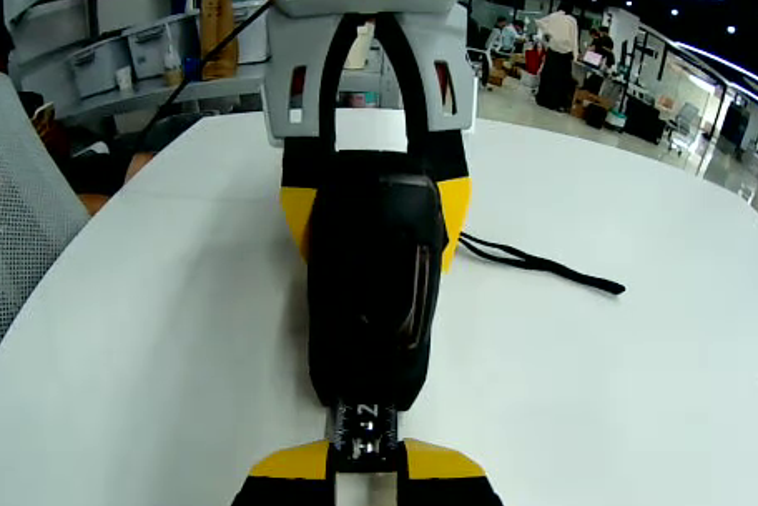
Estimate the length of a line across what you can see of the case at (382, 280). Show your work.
True span: about 4.3 cm
Opposite edges: (308, 277), (439, 283)
Span in the image = sqrt((439 - 308)^2 + (283 - 277)^2) = 131 px
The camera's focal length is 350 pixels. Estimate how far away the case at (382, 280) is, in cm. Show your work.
Distance = focal length * true span / span in the image = 350 * 4.3 / 131 = 11.5 cm
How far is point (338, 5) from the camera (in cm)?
11.6
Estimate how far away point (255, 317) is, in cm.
17.8
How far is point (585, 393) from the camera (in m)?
0.148
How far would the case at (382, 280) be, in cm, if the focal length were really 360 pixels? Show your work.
Distance = focal length * true span / span in the image = 360 * 4.3 / 131 = 11.8 cm
